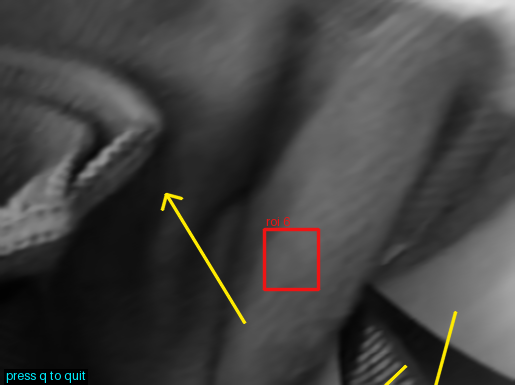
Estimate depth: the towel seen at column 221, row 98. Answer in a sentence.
Measured from the camera, the towel seen at column 221, row 98 is 4.1 inches away.

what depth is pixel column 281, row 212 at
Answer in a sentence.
From the viewpoint of this photo, pixel column 281, row 212 is 4.1 inches away.

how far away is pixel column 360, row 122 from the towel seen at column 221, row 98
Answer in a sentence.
Going straight from the towel seen at column 221, row 98 to pixel column 360, row 122 covers 1.1 inches.

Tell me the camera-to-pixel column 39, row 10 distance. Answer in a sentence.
Pixel column 39, row 10 appears at a camera distance of 3.7 inches.

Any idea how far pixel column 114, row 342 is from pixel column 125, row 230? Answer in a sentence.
Going straight from pixel column 114, row 342 to pixel column 125, row 230 covers 1.0 inches.

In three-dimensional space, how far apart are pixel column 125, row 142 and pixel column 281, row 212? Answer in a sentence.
The estimated distance from pixel column 281, row 212 to pixel column 125, row 142 is 1.3 inches.

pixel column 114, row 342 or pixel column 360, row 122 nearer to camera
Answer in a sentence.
Weighing pixel column 114, row 342 against pixel column 360, row 122 for camera distance, the nearer is pixel column 360, row 122.

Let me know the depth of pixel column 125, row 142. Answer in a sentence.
The distance between the lens and pixel column 125, row 142 is 3.8 inches.

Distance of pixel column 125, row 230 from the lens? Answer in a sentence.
Relative to the camera, pixel column 125, row 230 sits at a depth of 4.4 inches.

